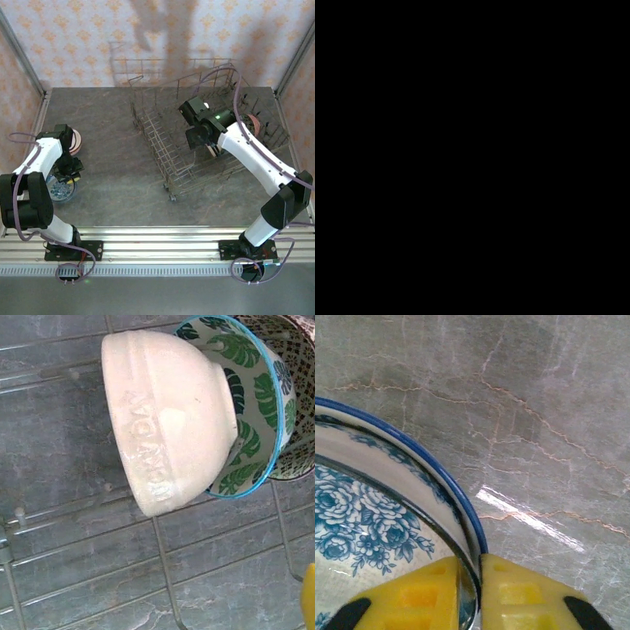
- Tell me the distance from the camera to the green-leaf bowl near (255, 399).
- 27.2 cm.
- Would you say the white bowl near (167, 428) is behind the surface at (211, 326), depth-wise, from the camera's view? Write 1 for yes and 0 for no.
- 0
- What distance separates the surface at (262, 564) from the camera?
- 36.3 cm.
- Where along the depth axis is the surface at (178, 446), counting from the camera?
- 19.0 cm.
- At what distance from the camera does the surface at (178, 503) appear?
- 21.7 cm.
